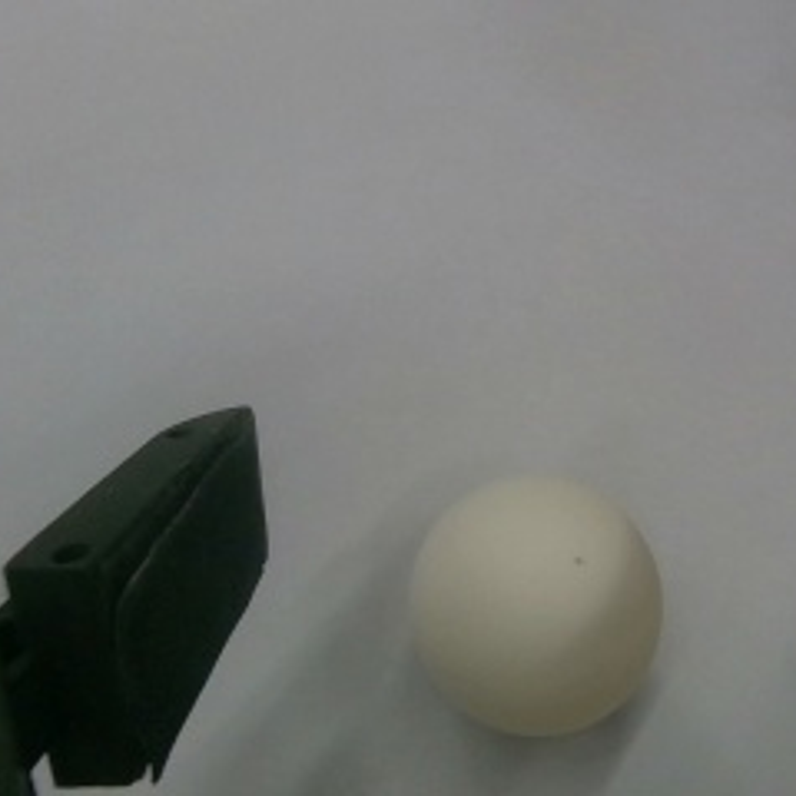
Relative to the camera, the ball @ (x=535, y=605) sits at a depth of 10.0 centimetres.
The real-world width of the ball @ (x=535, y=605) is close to 3.8 centimetres.
